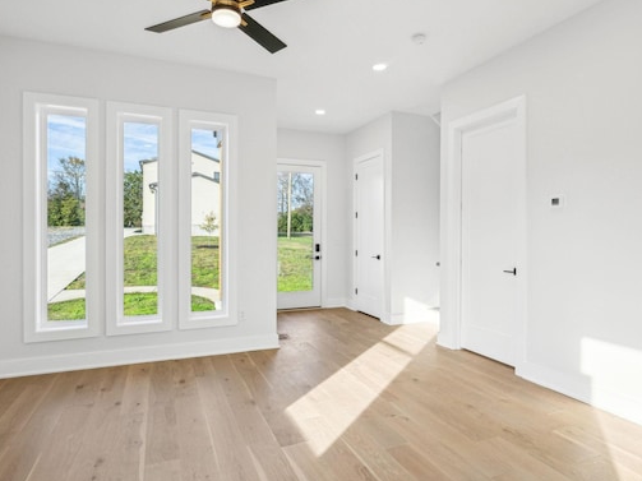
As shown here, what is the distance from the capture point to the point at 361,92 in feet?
15.4

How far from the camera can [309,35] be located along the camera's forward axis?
3.35 metres

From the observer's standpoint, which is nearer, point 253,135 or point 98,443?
point 98,443

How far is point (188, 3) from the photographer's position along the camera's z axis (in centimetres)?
289

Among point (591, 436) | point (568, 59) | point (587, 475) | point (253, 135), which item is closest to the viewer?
point (587, 475)

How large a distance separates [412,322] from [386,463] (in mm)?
3557

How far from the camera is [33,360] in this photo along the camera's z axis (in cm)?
346

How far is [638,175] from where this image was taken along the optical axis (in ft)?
8.72

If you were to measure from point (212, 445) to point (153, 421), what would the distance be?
561 mm

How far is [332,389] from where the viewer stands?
10.4ft

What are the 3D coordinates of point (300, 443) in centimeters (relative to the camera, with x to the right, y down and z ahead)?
(-12, 122, 235)

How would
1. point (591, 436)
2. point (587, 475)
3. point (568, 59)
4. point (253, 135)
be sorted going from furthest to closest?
1. point (253, 135)
2. point (568, 59)
3. point (591, 436)
4. point (587, 475)

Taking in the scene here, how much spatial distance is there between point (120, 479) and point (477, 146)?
4.05 metres

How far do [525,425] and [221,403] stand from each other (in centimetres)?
212

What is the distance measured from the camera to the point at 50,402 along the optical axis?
290 centimetres

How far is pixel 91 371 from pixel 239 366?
1330mm

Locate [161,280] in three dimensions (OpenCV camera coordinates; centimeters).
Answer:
(-161, 40, 390)

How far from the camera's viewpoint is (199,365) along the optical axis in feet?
12.2

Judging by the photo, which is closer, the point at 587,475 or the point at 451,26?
the point at 587,475

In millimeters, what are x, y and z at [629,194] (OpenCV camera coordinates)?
(2141, -320, 2707)

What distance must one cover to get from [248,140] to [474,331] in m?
3.15

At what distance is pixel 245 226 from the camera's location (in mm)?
4183
